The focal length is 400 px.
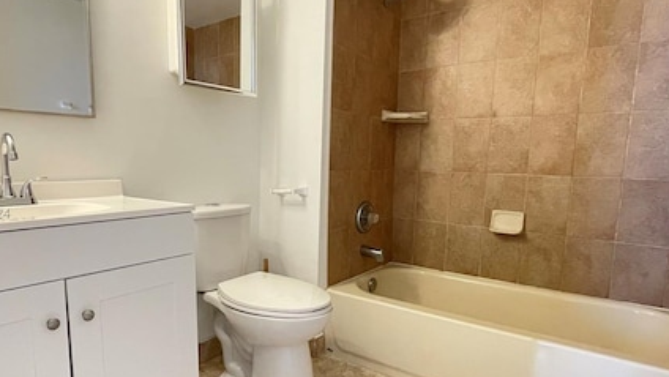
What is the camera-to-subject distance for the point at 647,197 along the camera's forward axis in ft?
6.13

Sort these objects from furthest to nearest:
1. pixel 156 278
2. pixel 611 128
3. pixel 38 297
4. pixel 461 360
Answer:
1. pixel 611 128
2. pixel 461 360
3. pixel 156 278
4. pixel 38 297

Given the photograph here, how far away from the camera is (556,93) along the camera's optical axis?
205 centimetres

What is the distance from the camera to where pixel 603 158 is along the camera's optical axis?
6.41 feet

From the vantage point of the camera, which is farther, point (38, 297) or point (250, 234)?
point (250, 234)

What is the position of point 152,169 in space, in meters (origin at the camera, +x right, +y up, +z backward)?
(-0.75, 0.07, -1.63)

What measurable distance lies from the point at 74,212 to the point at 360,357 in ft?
4.54

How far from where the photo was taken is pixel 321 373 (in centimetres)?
183

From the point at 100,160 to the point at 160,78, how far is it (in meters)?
0.42

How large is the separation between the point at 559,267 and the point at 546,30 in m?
1.16

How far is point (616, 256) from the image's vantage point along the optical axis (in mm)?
1945

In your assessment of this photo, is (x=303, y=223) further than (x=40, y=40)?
Yes

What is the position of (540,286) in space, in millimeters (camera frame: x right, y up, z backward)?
(1048, -509, -2111)

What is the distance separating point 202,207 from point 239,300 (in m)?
0.51

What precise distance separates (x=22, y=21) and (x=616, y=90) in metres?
2.34

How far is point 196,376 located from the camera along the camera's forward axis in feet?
4.27

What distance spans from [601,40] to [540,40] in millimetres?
251

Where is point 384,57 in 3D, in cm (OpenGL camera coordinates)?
(27, 72, -233)

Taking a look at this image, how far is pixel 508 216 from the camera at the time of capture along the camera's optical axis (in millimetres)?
2156

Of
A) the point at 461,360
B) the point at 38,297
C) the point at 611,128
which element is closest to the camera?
the point at 38,297

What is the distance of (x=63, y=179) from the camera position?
1357 mm

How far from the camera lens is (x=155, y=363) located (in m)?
1.18

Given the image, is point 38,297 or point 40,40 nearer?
point 38,297
